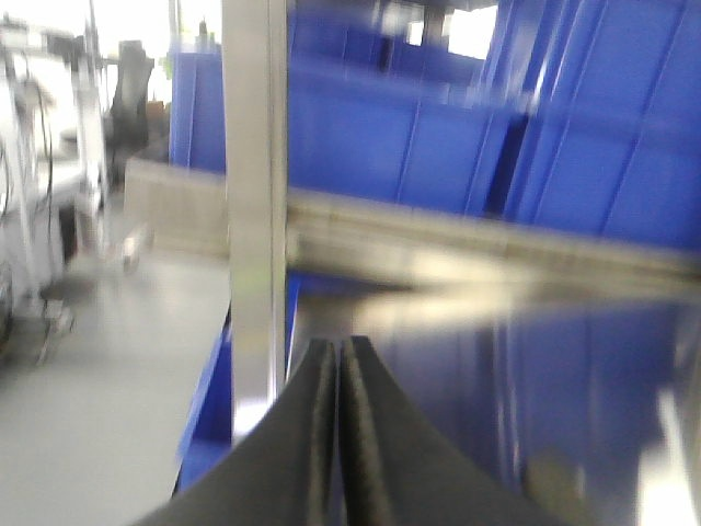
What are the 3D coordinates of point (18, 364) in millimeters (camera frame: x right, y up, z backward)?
(-1157, -453, -1956)

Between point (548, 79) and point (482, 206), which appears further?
point (482, 206)

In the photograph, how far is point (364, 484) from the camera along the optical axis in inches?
3.14

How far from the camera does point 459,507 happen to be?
61mm

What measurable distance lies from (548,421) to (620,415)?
6.1 cm

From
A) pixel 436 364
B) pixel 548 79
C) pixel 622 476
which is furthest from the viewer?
pixel 548 79

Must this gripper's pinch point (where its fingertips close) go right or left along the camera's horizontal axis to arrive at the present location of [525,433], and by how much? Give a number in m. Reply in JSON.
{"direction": "right", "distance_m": 0.136}

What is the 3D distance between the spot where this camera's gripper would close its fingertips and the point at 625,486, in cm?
32.4

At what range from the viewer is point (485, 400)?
17.19 inches

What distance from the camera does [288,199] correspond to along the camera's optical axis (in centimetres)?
66.3

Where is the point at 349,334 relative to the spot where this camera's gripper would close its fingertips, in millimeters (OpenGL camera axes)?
(10, -65, -414)

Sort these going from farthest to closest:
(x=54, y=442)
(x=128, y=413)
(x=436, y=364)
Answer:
(x=128, y=413)
(x=54, y=442)
(x=436, y=364)

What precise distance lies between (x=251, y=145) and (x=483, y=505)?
1.807 ft

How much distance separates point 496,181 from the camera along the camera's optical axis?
2.528 ft

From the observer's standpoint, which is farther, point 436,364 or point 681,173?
point 681,173

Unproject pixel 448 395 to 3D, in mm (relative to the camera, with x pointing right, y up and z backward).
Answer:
(89, -128, -442)

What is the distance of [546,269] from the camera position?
66.8 cm

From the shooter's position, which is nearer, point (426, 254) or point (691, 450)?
point (691, 450)

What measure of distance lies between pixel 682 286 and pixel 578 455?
43.7 cm

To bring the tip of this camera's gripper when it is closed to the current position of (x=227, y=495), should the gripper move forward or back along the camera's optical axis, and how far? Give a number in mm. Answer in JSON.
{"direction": "back", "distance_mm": 57}

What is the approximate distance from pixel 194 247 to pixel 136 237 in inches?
2.83

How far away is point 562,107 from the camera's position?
0.673m

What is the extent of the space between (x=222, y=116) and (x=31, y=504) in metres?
1.229

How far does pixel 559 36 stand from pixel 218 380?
2.528 feet

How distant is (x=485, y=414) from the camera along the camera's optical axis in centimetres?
41.8

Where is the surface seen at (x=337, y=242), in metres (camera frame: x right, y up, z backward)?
(-0.002, -0.005, -0.638)

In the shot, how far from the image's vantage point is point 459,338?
540 millimetres
